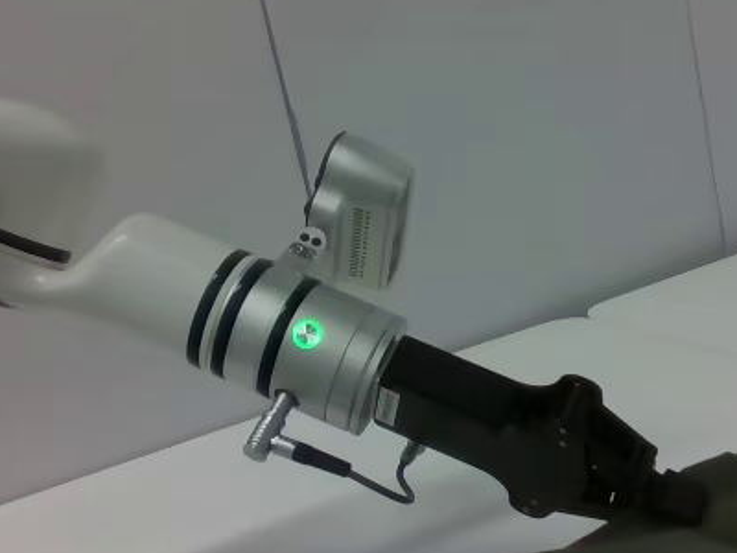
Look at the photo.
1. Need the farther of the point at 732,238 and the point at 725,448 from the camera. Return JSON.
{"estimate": "point at 732,238"}
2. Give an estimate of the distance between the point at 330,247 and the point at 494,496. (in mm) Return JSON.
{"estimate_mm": 189}
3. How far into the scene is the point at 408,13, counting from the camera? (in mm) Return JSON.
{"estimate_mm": 917}
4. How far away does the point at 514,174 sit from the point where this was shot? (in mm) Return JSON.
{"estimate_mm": 970}
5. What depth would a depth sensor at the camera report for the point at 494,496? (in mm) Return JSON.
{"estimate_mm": 644}
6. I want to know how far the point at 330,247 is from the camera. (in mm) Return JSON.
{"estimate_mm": 560}
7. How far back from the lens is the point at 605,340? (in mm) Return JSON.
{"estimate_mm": 884}
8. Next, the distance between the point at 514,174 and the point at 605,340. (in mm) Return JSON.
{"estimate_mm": 176}
